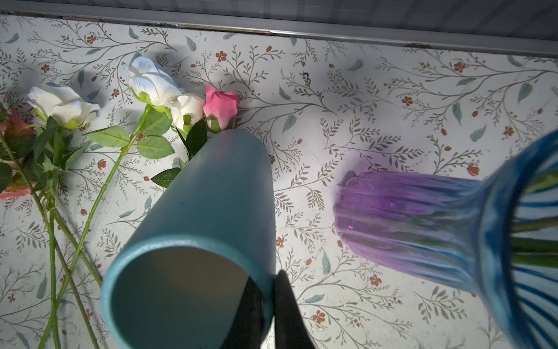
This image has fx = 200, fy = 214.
distance from camera to the teal vase seen at column 211, row 196 = 99 millimeters
additional distance the point at column 366, row 162 beyond the point at column 153, row 306 = 190 millimeters
closer one (the point at column 179, row 13, the point at column 357, row 69) = the point at column 357, row 69
estimated 3D distance, the point at column 248, row 321 to the teal vase seen at column 211, row 196 = 54 millimeters
estimated depth of the point at column 283, row 107 = 307 millimeters
